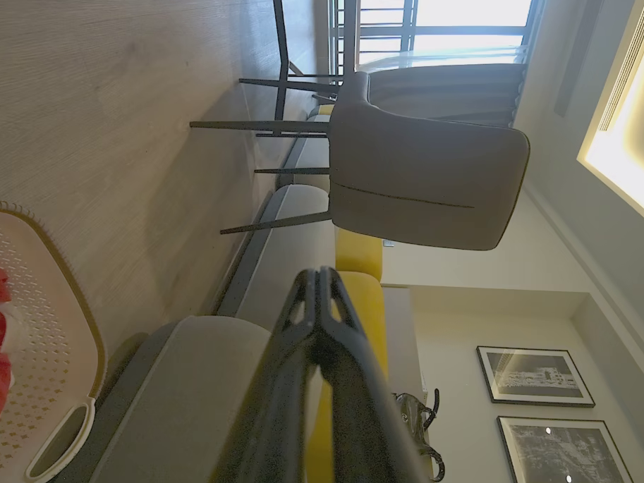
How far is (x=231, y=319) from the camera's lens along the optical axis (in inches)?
31.37

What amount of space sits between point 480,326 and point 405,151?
8.005ft

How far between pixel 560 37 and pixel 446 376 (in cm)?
344.9

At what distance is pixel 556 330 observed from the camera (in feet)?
9.285

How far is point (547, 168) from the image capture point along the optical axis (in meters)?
3.727

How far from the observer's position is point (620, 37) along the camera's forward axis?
8.501 ft

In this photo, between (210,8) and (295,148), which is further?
(295,148)

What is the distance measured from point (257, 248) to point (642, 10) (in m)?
3.135

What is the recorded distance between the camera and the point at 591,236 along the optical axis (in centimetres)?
304.9

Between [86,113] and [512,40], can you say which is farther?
[512,40]

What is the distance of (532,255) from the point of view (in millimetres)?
3145

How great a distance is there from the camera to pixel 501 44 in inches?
145.36

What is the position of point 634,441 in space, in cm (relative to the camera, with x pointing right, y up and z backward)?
(200.2, -129.0, -211.4)

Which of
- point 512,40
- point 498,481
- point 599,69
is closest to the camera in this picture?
point 498,481

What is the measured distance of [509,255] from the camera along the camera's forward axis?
3165 millimetres

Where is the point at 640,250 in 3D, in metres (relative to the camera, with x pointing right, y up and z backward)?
(2.388, -0.071, -2.488)

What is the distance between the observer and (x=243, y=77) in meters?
1.433

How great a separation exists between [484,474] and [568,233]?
2399 mm

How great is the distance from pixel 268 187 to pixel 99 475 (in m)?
1.479

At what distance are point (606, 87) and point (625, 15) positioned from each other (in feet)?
1.856

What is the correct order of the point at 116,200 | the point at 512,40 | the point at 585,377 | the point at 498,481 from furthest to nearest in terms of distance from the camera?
the point at 512,40 > the point at 585,377 > the point at 498,481 > the point at 116,200

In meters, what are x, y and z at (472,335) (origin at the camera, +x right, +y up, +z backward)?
(1.249, -0.778, -2.858)

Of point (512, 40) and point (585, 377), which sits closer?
point (585, 377)
